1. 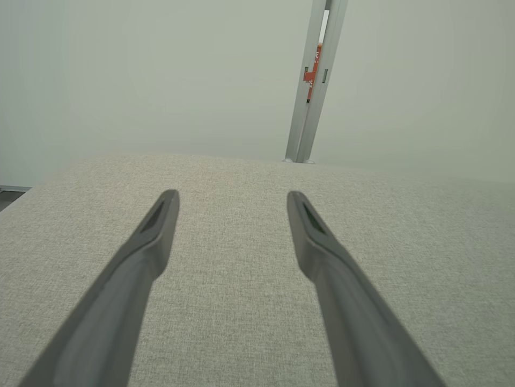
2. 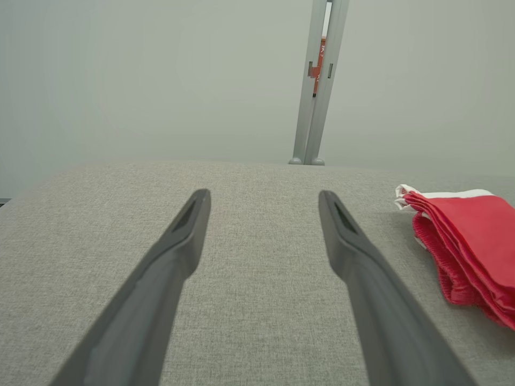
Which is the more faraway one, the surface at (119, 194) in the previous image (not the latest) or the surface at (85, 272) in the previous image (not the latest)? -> surface at (119, 194) in the previous image (not the latest)
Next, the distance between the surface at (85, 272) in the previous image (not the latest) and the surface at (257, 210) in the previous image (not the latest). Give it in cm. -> 19.7
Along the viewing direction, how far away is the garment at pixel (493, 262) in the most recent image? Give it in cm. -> 20.7
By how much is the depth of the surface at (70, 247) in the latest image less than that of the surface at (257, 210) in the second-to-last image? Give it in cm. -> 7.4
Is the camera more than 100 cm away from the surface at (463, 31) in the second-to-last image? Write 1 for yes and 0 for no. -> 0
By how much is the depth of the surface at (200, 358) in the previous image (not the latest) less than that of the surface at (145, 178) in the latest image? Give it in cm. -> 18.8
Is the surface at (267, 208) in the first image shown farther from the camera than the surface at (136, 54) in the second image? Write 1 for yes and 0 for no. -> 0
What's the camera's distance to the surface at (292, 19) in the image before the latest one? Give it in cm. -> 62.1
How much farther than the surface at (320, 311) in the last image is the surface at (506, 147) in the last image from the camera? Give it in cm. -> 56.5
